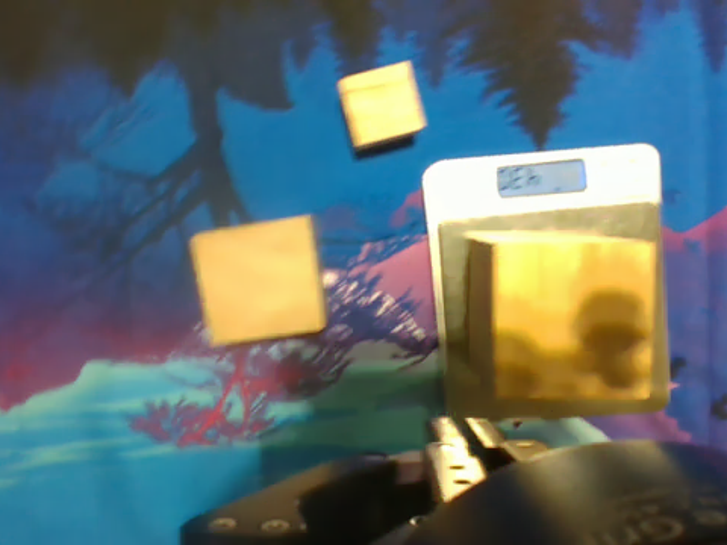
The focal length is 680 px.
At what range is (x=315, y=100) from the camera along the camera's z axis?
0.324 meters

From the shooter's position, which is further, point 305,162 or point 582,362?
point 305,162

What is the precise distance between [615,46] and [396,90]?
0.363 feet

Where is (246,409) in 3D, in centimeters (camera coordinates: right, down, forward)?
(-5.8, 6.8, 33.9)

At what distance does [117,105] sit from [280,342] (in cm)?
13.8

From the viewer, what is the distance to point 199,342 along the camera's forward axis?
1.098ft

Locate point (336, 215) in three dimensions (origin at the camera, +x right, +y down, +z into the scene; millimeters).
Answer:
(-13, -27, 330)

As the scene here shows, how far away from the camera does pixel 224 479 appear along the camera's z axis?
0.341 m

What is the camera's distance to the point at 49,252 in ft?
1.079

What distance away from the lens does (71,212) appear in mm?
327

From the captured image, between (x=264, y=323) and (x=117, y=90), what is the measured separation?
0.447 feet

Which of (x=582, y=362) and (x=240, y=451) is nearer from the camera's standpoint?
(x=582, y=362)

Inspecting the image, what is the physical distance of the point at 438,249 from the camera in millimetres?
322

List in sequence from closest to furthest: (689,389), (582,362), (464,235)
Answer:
(582,362), (464,235), (689,389)

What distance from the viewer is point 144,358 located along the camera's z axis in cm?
33.4

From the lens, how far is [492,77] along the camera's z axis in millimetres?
326

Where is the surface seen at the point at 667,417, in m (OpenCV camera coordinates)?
(0.150, 0.071, 0.343)

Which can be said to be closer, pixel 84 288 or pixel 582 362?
pixel 582 362

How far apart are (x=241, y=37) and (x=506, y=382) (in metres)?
0.198

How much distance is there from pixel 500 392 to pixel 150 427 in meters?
0.177

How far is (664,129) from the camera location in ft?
1.080

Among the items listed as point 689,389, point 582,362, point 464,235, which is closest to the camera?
point 582,362

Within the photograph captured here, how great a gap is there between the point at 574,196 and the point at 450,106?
0.071 meters
